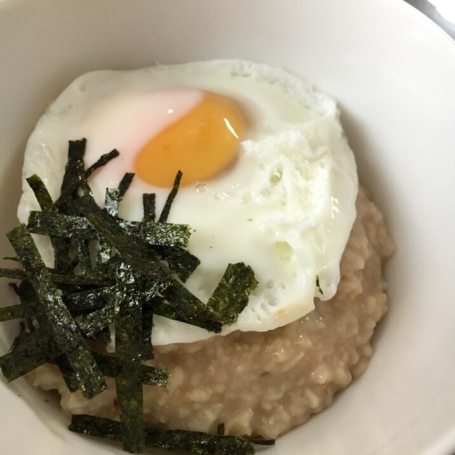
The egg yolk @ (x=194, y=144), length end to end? Roughly 3.7cm
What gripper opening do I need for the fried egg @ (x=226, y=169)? Roughly 9.8cm
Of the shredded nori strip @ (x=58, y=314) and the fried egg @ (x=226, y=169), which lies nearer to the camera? The shredded nori strip
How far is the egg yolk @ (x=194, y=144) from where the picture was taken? Roughly 24.2cm
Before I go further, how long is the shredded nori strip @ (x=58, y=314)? Roughly 4.9cm
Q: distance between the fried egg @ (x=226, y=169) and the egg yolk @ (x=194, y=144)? Roughly 1.3cm
